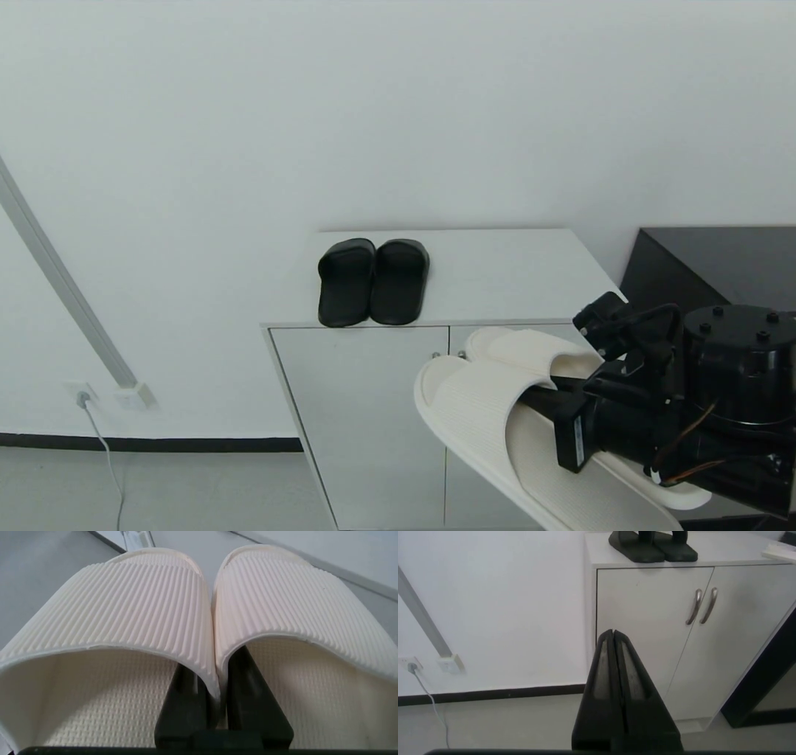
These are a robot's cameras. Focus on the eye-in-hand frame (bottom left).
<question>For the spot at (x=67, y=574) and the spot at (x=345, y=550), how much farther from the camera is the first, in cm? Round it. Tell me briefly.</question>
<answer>The spot at (x=67, y=574) is 96 cm farther back.</answer>
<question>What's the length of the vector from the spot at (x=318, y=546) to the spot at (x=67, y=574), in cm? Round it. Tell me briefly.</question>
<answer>Estimated: 140 cm.</answer>
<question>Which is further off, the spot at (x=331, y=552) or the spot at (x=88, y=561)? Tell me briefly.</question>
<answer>the spot at (x=88, y=561)</answer>
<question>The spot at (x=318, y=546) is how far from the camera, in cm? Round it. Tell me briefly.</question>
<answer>About 29 cm from the camera.</answer>
